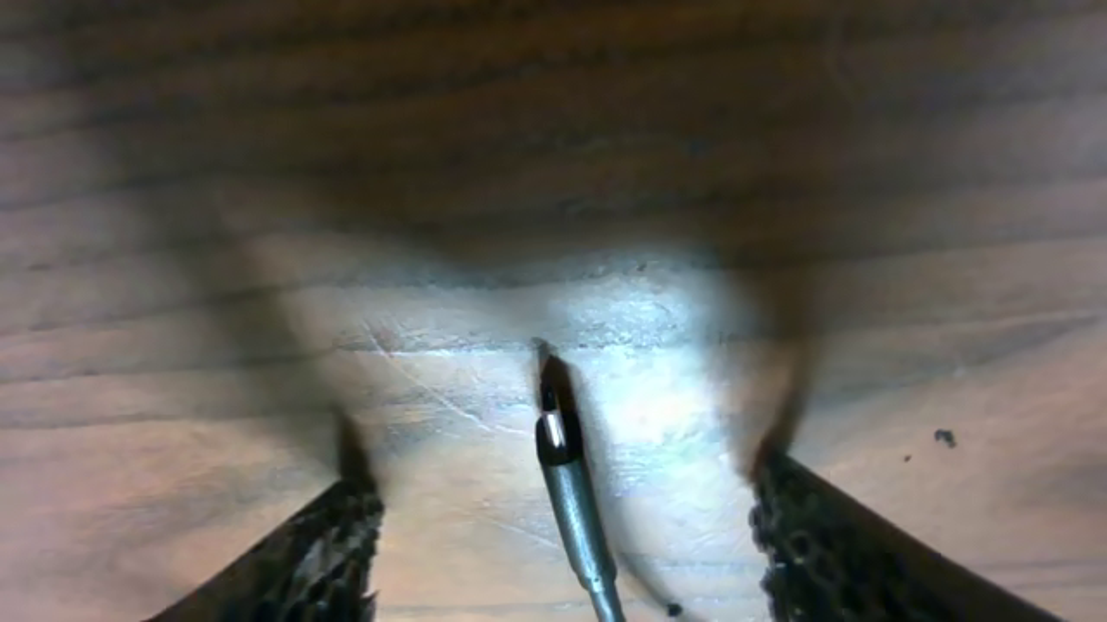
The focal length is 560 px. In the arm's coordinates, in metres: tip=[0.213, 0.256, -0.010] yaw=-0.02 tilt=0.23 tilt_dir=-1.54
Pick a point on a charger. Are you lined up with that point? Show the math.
Charger: at (566, 467)
Where the gripper would land: (547, 494)
Offset right in the picture ≈ 0.004 m
Offset up in the picture ≈ 0.021 m
Picture right, in the arm's axes = (cos(yaw), sin(yaw)) = (cos(-0.02), sin(-0.02)) = (1.000, -0.020)
Picture up, in the arm's axes = (-sin(yaw), cos(yaw)) = (0.020, 1.000)
Move = offset right * picture right + offset up * picture up = 0.004 * (1.000, -0.020) + 0.021 * (0.020, 1.000) = (0.004, 0.021) m
Target = tip + move = (0.213, 0.256) + (0.004, 0.021) = (0.217, 0.277) m
Distance to move = sqrt(0.004^2 + 0.021^2) = 0.021 m
Lined up (within 0.02 m)? 0.021 >= 0.02, so no
